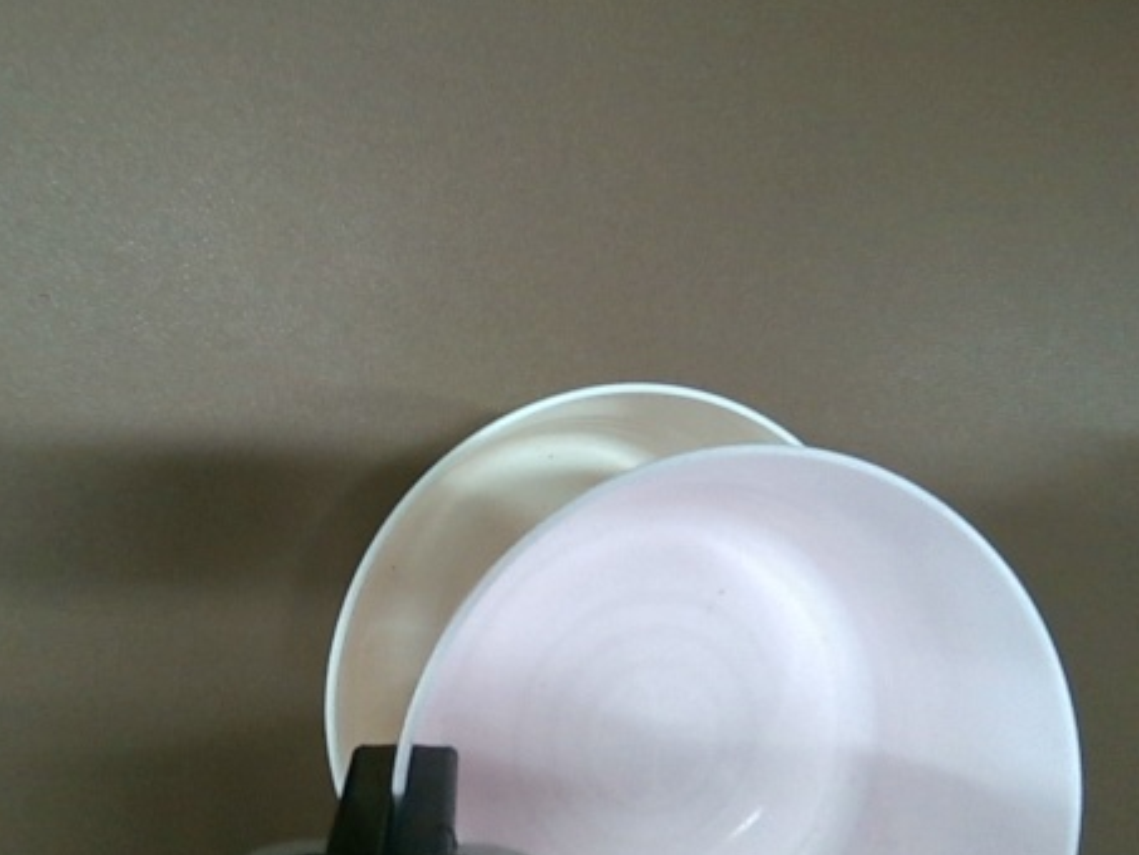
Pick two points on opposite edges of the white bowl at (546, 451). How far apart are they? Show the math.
Actual span ≈ 10.9 cm
Edge pixels: (328, 669), (697, 390)
Span in pixels = √((697 − 328)² + (669 − 390)²) = 463 px
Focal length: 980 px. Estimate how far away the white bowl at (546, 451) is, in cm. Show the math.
Depth = focal length × actual span ÷ span in pixels = 980 × 10.9 ÷ 463 = 23.1 cm
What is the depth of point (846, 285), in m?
0.250
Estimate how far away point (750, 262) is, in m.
0.243
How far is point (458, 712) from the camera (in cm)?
18.4
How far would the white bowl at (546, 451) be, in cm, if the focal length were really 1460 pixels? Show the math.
Depth = focal length × actual span ÷ span in pixels = 1460 × 10.9 ÷ 463 = 34.4 cm
